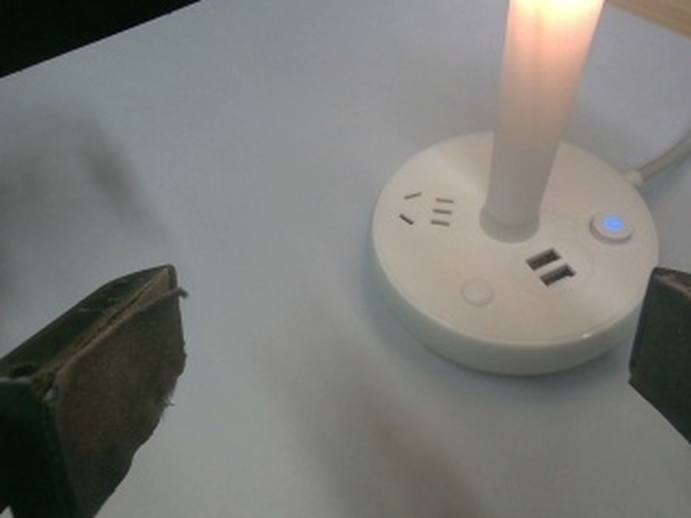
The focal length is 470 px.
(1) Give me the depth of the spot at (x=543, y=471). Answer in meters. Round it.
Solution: Roughly 0.16 meters
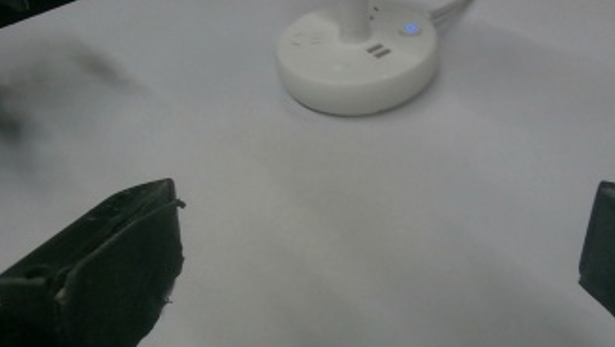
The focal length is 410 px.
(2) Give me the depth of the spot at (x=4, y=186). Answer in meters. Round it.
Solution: Roughly 0.28 meters
